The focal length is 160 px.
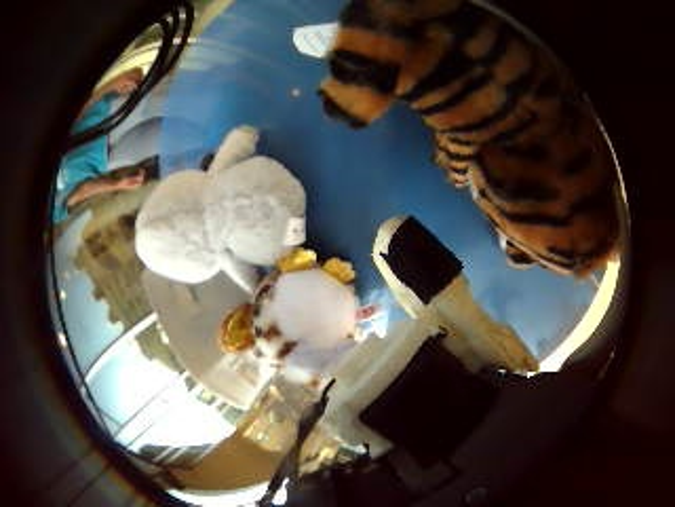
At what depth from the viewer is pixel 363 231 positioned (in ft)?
0.391

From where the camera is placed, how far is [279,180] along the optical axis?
96 millimetres

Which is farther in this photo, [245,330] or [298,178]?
[298,178]

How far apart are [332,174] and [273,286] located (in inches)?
3.56

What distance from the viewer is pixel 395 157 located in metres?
0.087

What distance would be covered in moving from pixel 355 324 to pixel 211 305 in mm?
238

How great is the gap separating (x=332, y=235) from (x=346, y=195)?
0.036 metres

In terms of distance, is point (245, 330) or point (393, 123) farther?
point (245, 330)

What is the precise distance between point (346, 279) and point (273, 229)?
0.076 m

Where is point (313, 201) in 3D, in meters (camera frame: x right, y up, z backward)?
(-0.019, 0.040, -0.128)

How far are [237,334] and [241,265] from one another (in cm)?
5.2

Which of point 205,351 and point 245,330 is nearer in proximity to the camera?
point 245,330

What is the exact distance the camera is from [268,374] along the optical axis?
264mm

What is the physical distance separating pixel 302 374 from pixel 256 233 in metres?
0.088

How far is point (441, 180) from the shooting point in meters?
0.081

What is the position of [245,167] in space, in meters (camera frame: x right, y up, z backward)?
(-0.059, 0.053, -0.088)

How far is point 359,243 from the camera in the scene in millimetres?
125

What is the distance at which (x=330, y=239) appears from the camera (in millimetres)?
137

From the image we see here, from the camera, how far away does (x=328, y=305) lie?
108 mm

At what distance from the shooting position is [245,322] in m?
0.107

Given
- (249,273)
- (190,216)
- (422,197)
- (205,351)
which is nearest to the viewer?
(190,216)

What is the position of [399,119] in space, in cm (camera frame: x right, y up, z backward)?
(3.9, 7.9, -7.5)

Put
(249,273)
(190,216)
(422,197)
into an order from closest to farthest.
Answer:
(190,216) < (422,197) < (249,273)
